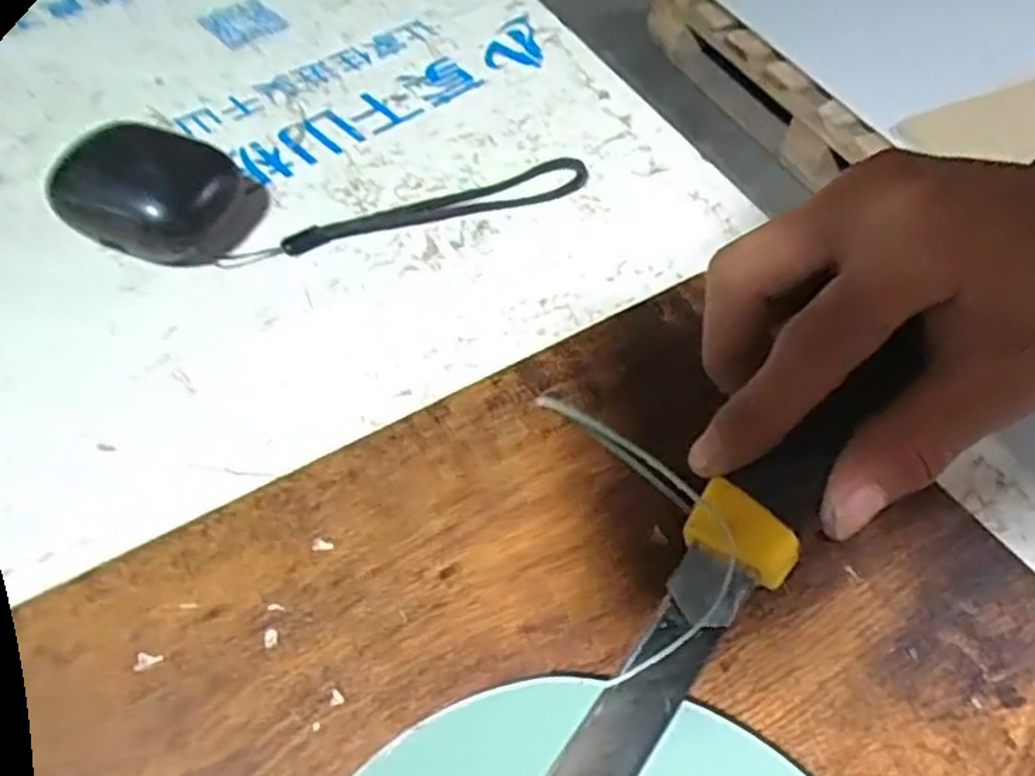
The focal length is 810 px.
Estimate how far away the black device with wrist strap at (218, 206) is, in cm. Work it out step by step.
Edge pixels: (65, 150), (572, 193)
Physical size ≈ 19.4 cm
Size in the image = sqrt((572 - 65)^2 + (193 - 150)^2) = 509 px
Depth = focal length * physical size / size in the image = 810 * 19.4 / 509 = 30.9 cm
